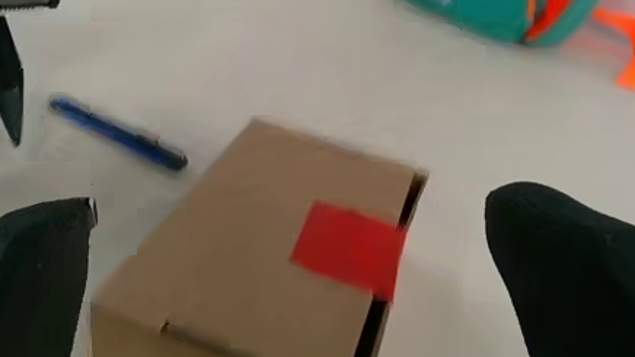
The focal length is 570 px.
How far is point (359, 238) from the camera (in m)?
0.236
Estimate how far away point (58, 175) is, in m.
0.333
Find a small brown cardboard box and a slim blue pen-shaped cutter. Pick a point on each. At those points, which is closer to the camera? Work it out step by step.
Small brown cardboard box: pixel (261, 338), depth ≈ 18.8 cm
Slim blue pen-shaped cutter: pixel (117, 130), depth ≈ 37.4 cm
Compare the depths: 18.8 < 37.4
Closer: small brown cardboard box
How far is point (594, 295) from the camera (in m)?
0.070
